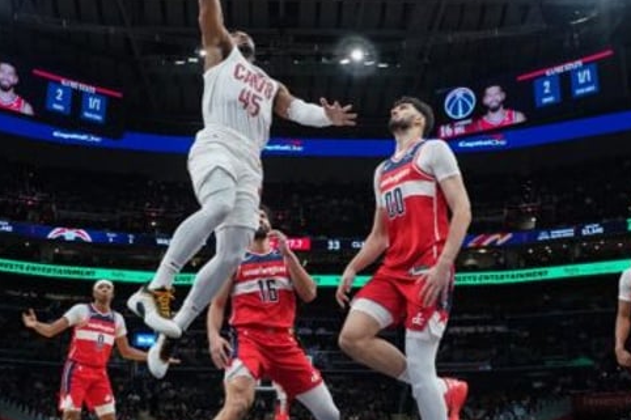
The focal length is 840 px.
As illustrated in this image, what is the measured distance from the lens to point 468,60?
107ft

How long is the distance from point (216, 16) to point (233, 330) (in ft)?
7.74

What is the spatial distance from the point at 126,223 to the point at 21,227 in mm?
4453

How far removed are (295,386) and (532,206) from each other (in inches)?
1212

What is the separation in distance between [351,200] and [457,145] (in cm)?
759

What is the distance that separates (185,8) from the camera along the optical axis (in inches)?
1054

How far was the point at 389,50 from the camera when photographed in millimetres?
29946

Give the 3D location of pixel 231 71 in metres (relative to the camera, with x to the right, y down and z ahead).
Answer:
(-0.53, -0.87, 5.24)

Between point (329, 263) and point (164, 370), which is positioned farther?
point (329, 263)

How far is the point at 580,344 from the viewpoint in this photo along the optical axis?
111ft

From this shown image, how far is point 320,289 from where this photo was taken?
38161mm

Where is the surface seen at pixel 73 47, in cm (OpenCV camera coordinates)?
(-929, -625, 3224)

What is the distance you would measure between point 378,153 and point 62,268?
1473cm

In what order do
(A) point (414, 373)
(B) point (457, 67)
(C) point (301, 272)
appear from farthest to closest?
(B) point (457, 67), (C) point (301, 272), (A) point (414, 373)

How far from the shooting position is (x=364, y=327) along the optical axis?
5.12 metres

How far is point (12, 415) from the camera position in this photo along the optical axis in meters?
31.5

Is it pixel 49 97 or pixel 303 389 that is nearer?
pixel 303 389

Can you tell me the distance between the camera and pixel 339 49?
29.0m

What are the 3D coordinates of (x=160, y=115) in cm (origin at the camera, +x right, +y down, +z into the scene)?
(-692, -421, 3750)

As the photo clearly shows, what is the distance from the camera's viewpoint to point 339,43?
28896 mm

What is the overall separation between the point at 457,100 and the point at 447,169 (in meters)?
25.5

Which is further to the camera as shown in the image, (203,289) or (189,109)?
(189,109)

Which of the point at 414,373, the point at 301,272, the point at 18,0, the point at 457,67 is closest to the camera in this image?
the point at 414,373
